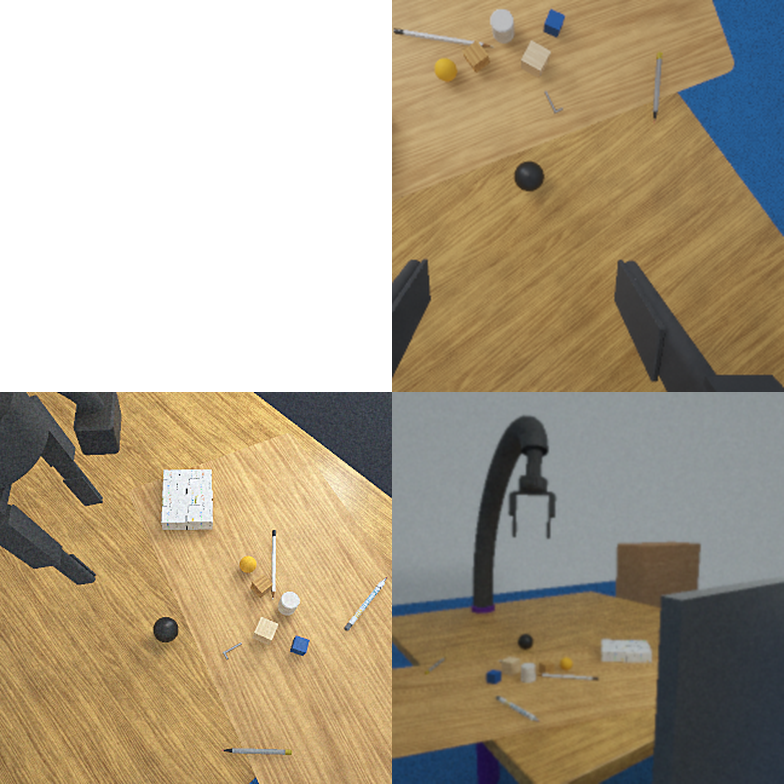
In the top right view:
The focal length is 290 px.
- Tell me the distance between the camera and the cylinder at 503,25. Report lengths in millimetres.
= 365
- distance from camera to the ball at 529,176 in millimetres?
= 379
- More than 800 mm between the camera and the block at 535,60? True or false?
= false
- What distance separates the block at 535,60 from the cube at 476,56 in millimetres?
= 81
- please estimate depth for the cube at 476,56
Report lengths in millimetres.
= 368
- Estimate the distance that separates the pencil at 438,38 and the cylinder at 503,25. Report lengths in millimetres.
= 98
- Give me the depth of the point at 613,310. Report lengths in millimetres.
= 463
- Between the pencil at 438,38 and the point at 686,157, which is further from where the shot was taken?
= point at 686,157
